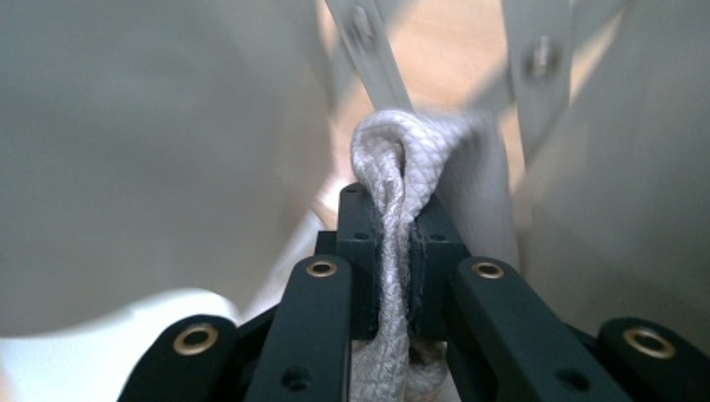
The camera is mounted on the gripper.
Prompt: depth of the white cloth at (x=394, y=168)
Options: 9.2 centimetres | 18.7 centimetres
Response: 9.2 centimetres

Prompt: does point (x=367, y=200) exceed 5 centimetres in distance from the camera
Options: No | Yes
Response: Yes

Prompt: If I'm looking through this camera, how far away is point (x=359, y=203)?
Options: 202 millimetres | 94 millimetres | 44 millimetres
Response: 94 millimetres

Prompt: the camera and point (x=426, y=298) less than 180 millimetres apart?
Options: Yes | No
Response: Yes

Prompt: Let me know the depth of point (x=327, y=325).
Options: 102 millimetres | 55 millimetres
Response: 55 millimetres

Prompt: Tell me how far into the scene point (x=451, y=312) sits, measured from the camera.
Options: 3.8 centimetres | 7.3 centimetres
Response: 7.3 centimetres

